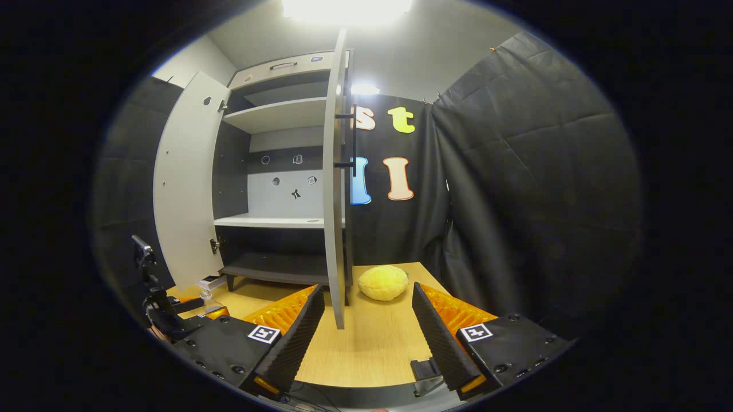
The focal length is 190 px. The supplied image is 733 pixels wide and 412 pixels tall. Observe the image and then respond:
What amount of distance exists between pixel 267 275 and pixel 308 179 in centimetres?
48.6

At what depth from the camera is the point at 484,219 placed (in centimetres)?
76.2

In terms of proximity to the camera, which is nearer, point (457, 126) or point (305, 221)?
point (305, 221)

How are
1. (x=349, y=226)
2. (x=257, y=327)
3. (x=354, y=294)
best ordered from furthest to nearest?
(x=354, y=294) > (x=349, y=226) > (x=257, y=327)

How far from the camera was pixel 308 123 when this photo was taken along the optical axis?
0.67 metres

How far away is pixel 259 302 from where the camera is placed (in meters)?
0.53

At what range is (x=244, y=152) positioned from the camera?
641 millimetres

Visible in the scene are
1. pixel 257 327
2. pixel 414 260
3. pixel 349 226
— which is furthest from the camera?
pixel 414 260

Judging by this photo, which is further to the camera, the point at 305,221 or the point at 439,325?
the point at 305,221

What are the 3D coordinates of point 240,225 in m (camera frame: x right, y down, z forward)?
(-0.414, 0.055, 0.500)

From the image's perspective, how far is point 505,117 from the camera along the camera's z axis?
51.5 centimetres

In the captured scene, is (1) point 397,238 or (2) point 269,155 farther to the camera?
(1) point 397,238

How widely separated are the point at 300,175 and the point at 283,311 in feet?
2.46

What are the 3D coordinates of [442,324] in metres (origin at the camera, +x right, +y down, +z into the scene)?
(0.044, 0.075, 0.079)

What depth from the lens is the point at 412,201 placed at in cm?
103.7

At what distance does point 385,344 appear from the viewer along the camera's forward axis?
371mm

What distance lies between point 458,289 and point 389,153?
965 millimetres

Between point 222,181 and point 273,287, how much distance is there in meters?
0.54

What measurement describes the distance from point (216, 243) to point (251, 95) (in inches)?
28.55

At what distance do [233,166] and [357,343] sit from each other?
83.3 centimetres

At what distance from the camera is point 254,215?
2.370 feet

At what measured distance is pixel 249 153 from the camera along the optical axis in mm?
664

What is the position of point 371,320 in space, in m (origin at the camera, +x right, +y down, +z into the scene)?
(0.015, 0.397, 0.484)
